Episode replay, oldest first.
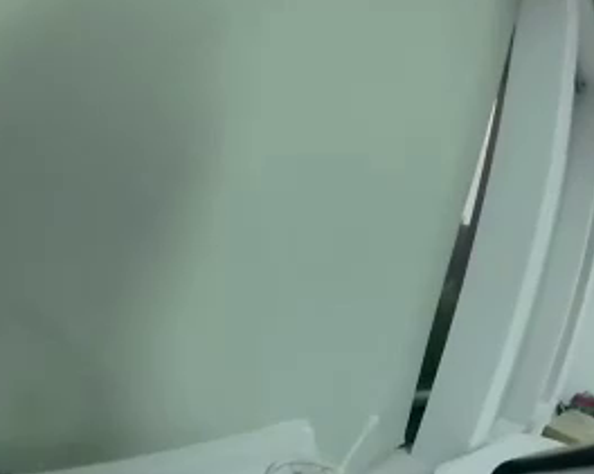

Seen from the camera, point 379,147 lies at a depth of 65.6 centimeters.
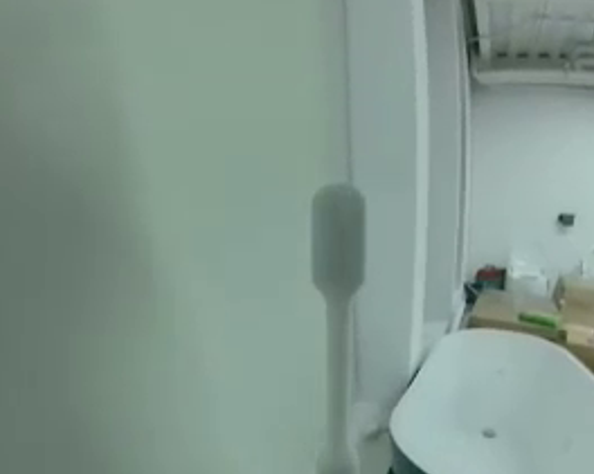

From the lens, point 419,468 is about 46.9 centimeters away.
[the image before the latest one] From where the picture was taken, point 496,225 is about 105.4 centimeters away.
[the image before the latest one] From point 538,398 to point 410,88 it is 183.4 centimeters.
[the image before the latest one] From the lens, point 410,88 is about 69.9 centimeters away.
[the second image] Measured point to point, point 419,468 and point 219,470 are 34.7 centimeters apart.
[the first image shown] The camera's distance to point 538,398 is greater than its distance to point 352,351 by 81.0 centimeters.
